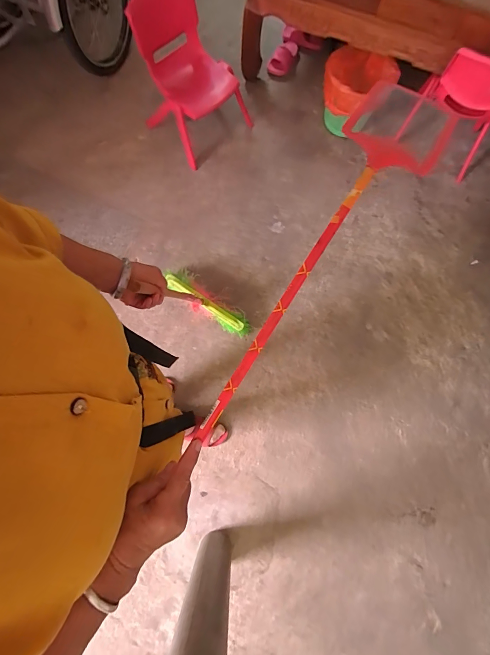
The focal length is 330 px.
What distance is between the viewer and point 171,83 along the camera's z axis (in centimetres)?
129.5

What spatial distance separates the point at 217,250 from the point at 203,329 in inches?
14.38

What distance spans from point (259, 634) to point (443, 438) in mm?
950

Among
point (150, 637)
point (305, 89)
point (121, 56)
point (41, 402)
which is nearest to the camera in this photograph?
point (41, 402)

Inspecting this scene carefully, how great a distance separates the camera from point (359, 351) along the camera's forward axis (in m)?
1.364

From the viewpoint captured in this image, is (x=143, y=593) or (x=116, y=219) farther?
(x=116, y=219)

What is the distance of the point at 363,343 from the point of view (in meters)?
1.370

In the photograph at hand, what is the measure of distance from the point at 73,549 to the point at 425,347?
143.5 cm

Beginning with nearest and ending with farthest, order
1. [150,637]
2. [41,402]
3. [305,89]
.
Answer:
[41,402]
[150,637]
[305,89]

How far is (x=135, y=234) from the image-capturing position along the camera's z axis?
1.496 metres

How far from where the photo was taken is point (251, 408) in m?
1.298

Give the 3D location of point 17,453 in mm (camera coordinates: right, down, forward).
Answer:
(-142, 79, 211)

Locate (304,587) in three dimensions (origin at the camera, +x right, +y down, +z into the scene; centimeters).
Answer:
(20.8, 90.8, 115.3)

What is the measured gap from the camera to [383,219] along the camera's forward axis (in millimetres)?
1524

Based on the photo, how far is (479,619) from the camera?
1108mm

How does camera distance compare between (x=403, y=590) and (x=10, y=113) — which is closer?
(x=403, y=590)

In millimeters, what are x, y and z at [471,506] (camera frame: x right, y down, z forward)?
(835, 655, 1197)

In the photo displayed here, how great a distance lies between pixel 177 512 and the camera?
0.373m

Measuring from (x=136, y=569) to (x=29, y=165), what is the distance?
5.481 feet

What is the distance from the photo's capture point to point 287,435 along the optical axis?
1.283 metres

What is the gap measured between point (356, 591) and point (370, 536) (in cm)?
18.4

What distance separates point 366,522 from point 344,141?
165.7 centimetres

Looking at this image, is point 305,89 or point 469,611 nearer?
point 469,611
